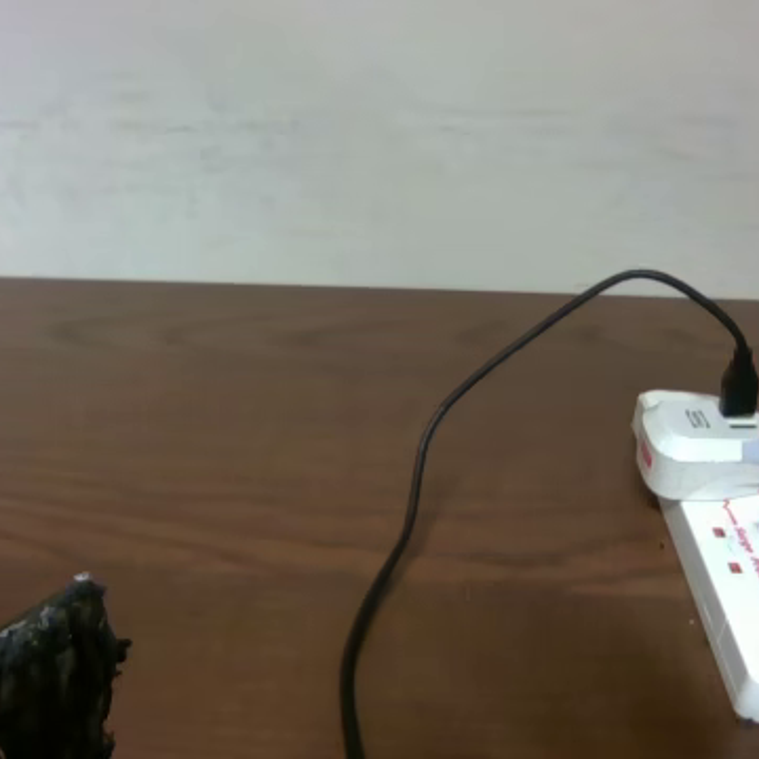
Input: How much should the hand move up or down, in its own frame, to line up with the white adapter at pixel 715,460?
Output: It's 9.8 centimetres down.
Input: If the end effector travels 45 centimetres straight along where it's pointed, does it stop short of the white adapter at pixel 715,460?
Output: Nope.
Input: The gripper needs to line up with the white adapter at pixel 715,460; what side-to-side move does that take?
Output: Probably 13.3 centimetres right.
